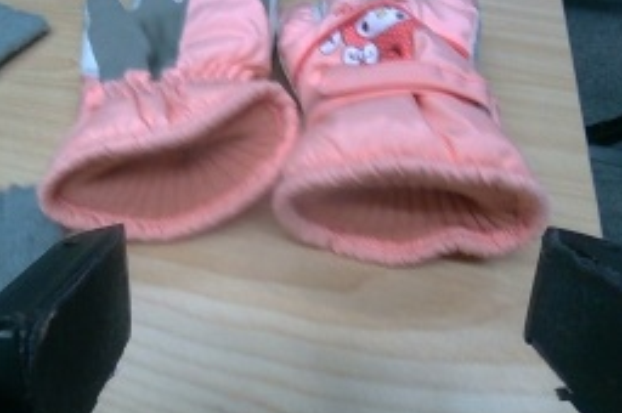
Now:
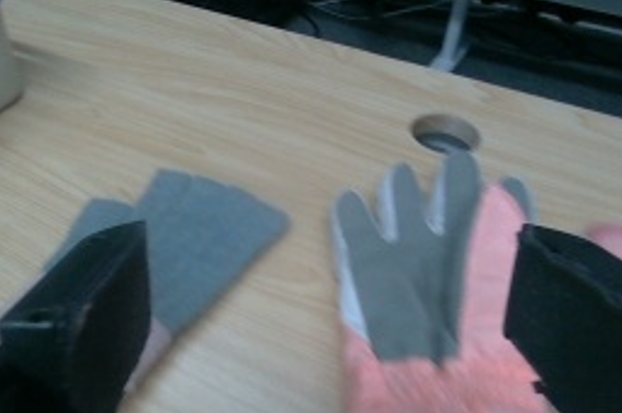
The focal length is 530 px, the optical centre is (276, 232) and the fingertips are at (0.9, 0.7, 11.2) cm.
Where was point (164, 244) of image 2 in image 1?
out of view
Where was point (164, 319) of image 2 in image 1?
out of view
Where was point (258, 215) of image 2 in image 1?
[15, 20]
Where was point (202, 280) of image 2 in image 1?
out of view
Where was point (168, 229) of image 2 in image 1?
out of view
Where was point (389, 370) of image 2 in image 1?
[109, 84]
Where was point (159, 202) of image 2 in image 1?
out of view
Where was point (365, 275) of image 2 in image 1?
[100, 31]
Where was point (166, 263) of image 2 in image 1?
out of view
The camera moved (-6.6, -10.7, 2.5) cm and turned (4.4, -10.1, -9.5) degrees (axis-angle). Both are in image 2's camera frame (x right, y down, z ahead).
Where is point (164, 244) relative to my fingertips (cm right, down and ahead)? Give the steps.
In image 1: out of view, so can't triangulate
Depth by eye ≈ 29.1 cm
Right of the camera = (x − centre x) × depth ÷ focal length = (164 − 276) × 29.1 ÷ 530 = -6.1 cm
Down from the camera = (y − centre y) × depth ÷ focal length = (244 − 232) × 29.1 ÷ 530 = 0.7 cm
From the fingertips = (right, down, depth) − fingertips = (-6.1, 0.7, 29.1) − (0.9, 0.7, 11.2) = (-7.0, 0.0, 17.9) cm
Is that point where the fingertips would close? no
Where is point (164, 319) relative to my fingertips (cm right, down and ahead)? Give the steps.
In image 1: out of view, so can't triangulate
Depth by eye ≈ 25.6 cm
Right of the camera = (x − centre x) × depth ÷ focal length = (164 − 276) × 25.6 ÷ 530 = -5.4 cm
Down from the camera = (y − centre y) × depth ÷ focal length = (319 − 232) × 25.6 ÷ 530 = 4.2 cm
From the fingertips = (right, down, depth) − fingertips = (-5.4, 4.2, 25.6) − (0.9, 0.7, 11.2) = (-6.3, 3.5, 14.4) cm
Is that point where the fingertips would close? no
